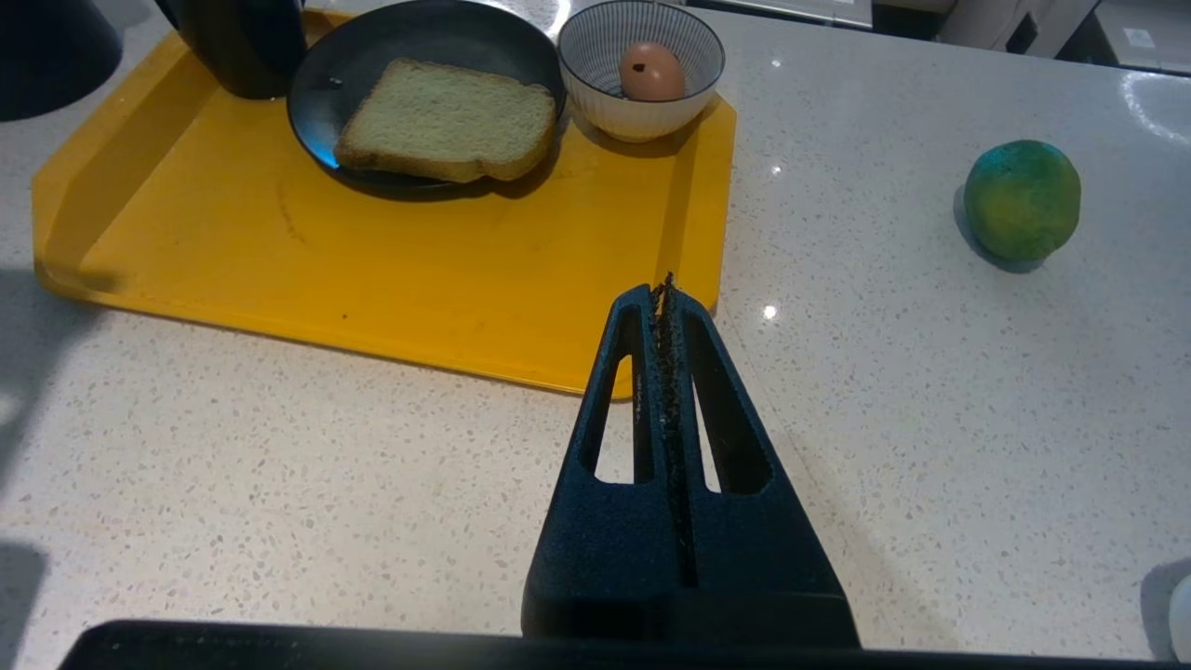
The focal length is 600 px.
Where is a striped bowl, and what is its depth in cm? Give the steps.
Pixel: (618, 31)
Edge pixels: (567, 90), (718, 40)
Size in pixels = √((718 − 567)² + (90 − 40)²) = 159 px
Real size ≈ 11.2 cm
Depth = focal length × real size ÷ size in pixels = 600 × 11.2 ÷ 159 = 42.3 cm
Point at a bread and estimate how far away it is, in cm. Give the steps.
Pixel: (452, 124)
Edge pixels: (356, 110), (552, 136)
Size in pixels = √((552 − 356)² + (136 − 110)²) = 198 px
Real size ≈ 13.9 cm
Depth = focal length × real size ÷ size in pixels = 600 × 13.9 ÷ 198 = 42.1 cm
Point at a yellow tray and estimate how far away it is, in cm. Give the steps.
Pixel: (200, 229)
Edge pixels: (38, 173), (721, 254)
Size in pixels = √((721 − 38)² + (254 − 173)²) = 688 px
Real size ≈ 42.8 cm
Depth = focal length × real size ÷ size in pixels = 600 × 42.8 ÷ 688 = 37.3 cm
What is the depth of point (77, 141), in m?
0.386
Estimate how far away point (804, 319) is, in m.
0.373
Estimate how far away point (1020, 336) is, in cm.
37.6
